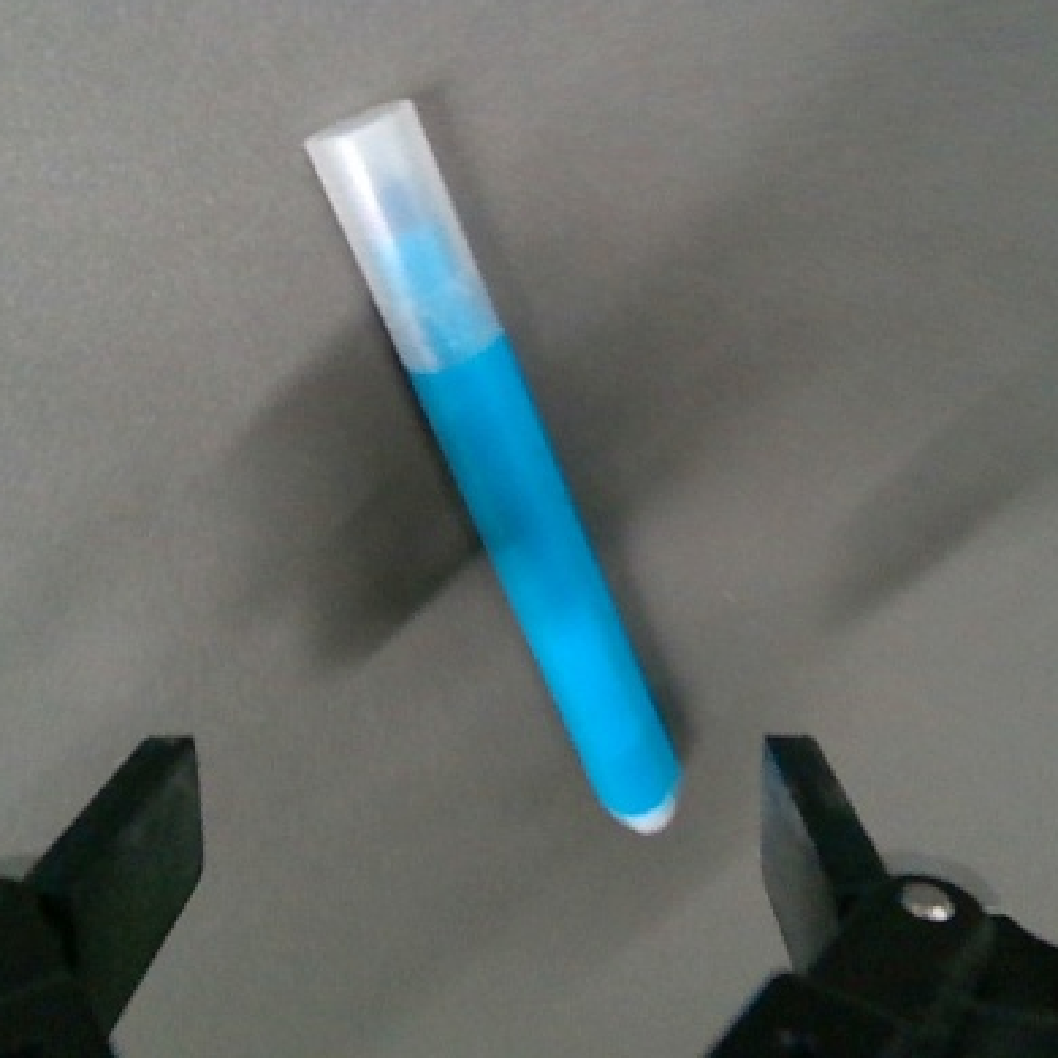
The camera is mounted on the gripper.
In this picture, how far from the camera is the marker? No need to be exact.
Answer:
0.16 metres
